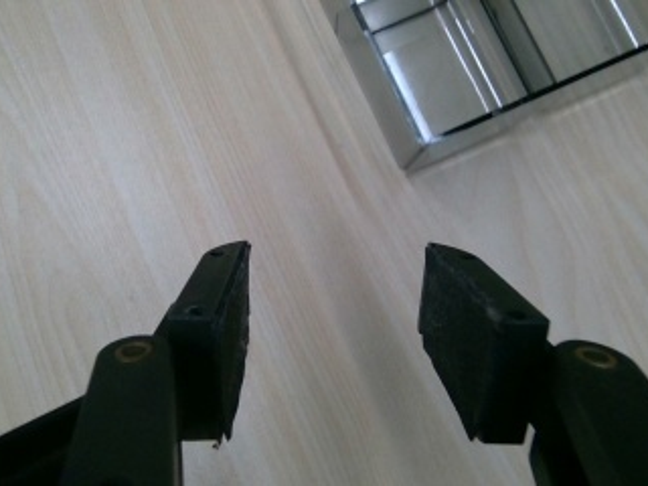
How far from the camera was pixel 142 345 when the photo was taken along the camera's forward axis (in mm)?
69

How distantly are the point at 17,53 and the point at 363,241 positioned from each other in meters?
0.171

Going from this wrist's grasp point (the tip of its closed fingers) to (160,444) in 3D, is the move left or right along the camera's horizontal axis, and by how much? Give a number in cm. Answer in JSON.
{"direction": "left", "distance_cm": 2.0}

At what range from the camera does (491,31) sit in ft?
0.622

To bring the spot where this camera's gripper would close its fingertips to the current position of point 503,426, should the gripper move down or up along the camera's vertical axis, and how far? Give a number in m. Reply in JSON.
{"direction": "down", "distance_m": 0.023}

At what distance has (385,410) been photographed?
177 mm

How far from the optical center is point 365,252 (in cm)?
18.1

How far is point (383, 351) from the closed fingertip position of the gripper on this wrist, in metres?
0.079

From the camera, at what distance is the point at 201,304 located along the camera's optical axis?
0.074 metres

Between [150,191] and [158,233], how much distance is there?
1.8 centimetres

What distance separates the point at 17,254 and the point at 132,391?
0.510ft

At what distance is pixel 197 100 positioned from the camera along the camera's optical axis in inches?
7.24

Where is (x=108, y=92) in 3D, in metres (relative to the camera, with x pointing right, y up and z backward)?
(-0.093, 0.065, -0.182)

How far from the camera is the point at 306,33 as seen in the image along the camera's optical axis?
0.618ft

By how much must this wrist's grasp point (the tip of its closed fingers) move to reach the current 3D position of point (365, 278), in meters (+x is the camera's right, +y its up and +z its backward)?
(0.016, -0.008, -0.068)

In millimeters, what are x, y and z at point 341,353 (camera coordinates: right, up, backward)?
(6, -44, -178)

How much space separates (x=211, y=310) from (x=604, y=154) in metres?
0.184

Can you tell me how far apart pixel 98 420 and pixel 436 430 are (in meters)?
0.152

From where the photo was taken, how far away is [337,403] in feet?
0.578

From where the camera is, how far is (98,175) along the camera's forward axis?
0.179 metres

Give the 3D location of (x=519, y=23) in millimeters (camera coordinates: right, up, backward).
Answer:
(82, 93, -191)

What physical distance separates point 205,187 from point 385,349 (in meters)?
0.099
